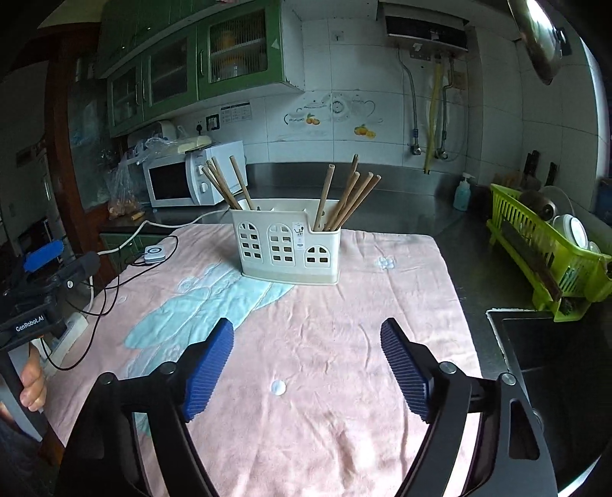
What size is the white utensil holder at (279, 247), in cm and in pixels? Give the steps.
True size ≈ 18.9 cm
Edge pixels: (236, 241), (339, 241)
Size in pixels = 339 − 236 = 103 px
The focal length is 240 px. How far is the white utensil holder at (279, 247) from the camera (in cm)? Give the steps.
Depth = focal length × true size / size in pixels = 240 × 18.9 / 103 = 44.0 cm
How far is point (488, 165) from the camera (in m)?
0.720
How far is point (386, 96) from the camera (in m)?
0.828
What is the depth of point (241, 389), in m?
0.259
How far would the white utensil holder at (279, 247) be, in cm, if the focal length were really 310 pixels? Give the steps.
Depth = focal length × true size / size in pixels = 310 × 18.9 / 103 = 56.9 cm
